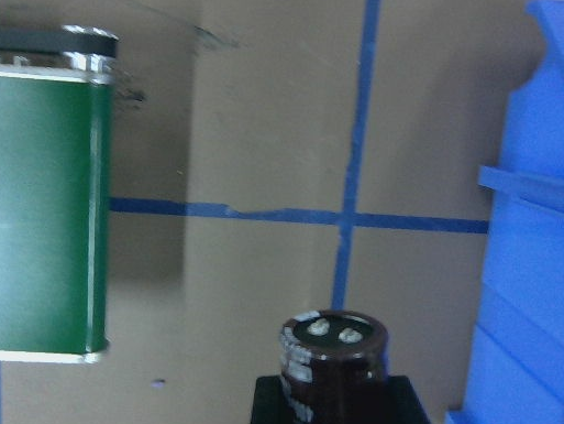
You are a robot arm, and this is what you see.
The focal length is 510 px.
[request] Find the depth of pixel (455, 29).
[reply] 33.3 cm
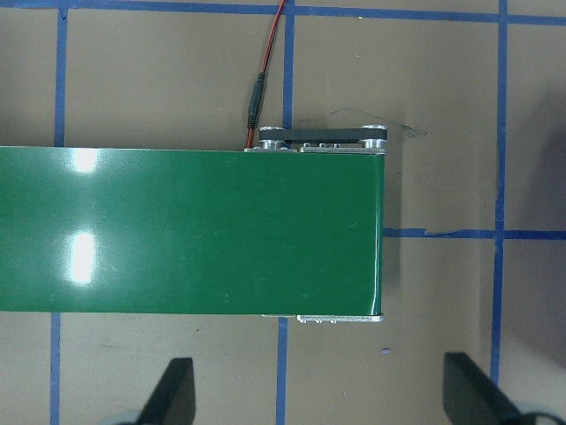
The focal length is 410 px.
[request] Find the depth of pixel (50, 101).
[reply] 43.4 cm
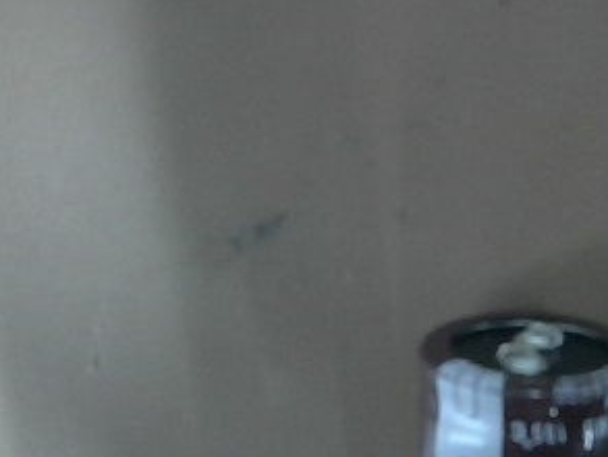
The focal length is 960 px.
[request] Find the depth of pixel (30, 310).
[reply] 14.4 cm
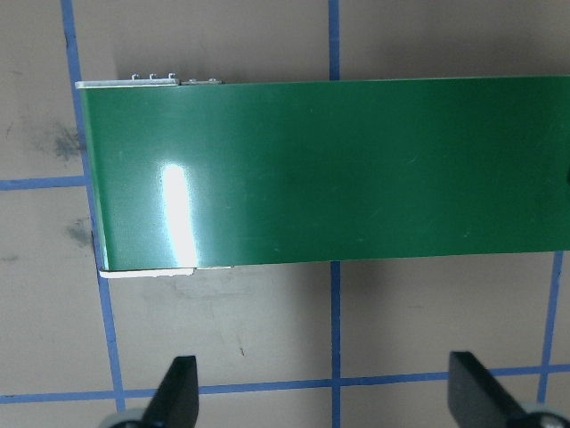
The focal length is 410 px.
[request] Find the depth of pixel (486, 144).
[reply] 35.3 cm
